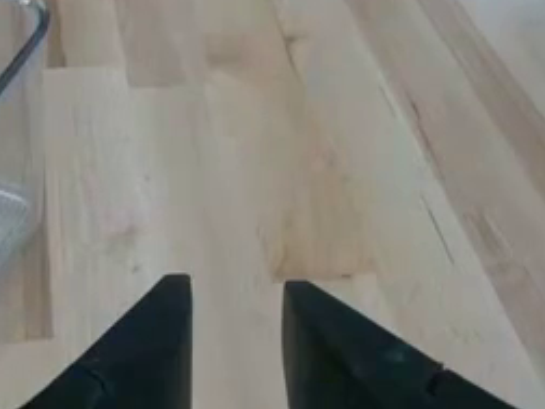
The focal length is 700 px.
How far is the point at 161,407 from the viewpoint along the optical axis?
6.9 cm

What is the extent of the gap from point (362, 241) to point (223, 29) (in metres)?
0.157

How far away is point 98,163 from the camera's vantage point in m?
0.316

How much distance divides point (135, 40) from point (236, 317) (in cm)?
17.8

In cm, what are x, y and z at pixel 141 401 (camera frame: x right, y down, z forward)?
(-1.3, 1.9, 6.7)

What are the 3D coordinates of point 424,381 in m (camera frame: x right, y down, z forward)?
(0.015, 0.018, 0.075)

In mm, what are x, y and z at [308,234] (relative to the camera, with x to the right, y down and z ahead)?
(14, 13, 310)

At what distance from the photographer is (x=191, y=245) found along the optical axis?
296 mm

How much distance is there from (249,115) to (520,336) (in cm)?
15.6

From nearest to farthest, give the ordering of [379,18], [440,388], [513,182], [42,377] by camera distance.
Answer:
1. [440,388]
2. [42,377]
3. [513,182]
4. [379,18]

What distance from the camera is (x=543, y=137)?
0.372m

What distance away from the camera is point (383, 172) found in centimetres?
34.1

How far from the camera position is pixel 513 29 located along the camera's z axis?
17.01 inches

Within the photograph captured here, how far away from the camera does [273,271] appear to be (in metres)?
0.294

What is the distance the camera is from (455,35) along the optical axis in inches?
16.49

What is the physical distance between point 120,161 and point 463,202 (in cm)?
15.9

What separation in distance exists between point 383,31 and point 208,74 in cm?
11.2

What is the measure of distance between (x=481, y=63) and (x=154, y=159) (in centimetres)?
19.6

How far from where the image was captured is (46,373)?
250 millimetres

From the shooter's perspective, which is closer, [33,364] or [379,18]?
[33,364]

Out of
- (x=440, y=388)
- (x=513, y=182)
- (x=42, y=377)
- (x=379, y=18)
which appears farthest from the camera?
(x=379, y=18)

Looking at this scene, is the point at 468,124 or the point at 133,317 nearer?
the point at 133,317

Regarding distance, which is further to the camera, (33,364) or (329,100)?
(329,100)
